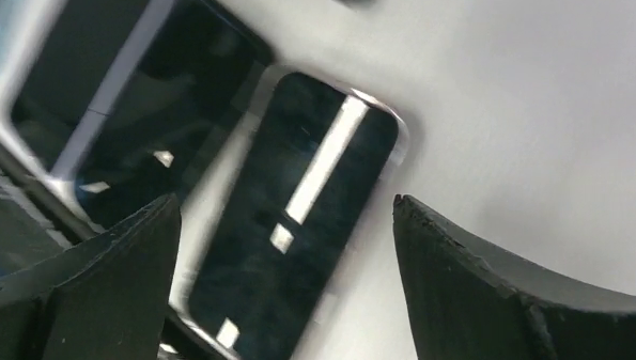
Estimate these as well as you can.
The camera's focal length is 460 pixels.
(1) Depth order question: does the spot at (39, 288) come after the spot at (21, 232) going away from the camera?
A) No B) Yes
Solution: A) No
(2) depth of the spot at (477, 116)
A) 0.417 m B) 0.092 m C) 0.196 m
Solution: C) 0.196 m
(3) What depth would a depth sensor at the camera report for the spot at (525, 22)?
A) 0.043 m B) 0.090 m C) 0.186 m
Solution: C) 0.186 m
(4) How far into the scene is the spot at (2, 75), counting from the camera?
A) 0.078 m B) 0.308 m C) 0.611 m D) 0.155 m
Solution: B) 0.308 m
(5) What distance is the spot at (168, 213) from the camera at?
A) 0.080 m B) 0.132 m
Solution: B) 0.132 m
